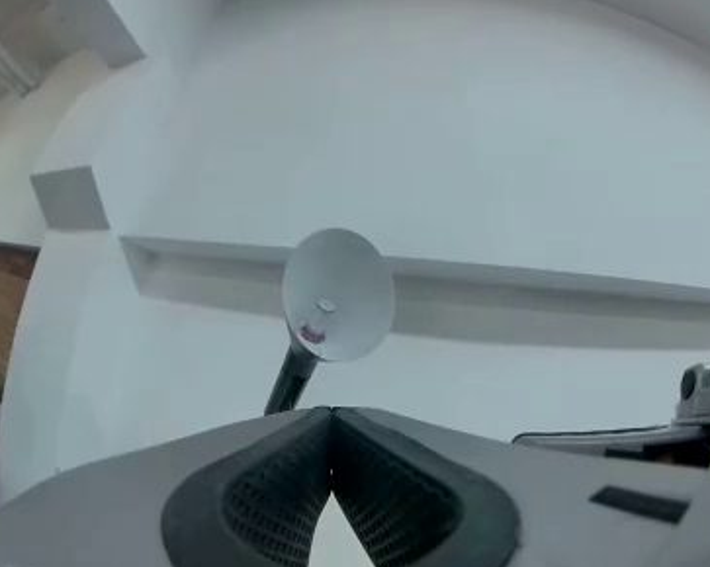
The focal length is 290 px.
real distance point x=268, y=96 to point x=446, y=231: 71.0 centimeters.
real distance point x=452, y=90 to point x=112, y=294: 120.6 centimeters.
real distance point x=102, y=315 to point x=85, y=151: 49.6 centimeters.
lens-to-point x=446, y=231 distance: 64.4 centimeters.
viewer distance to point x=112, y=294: 73.2 centimeters.
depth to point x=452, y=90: 76.8 centimeters.
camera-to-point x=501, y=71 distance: 78.6 centimeters.
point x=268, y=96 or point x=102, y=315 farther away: Point x=268, y=96.
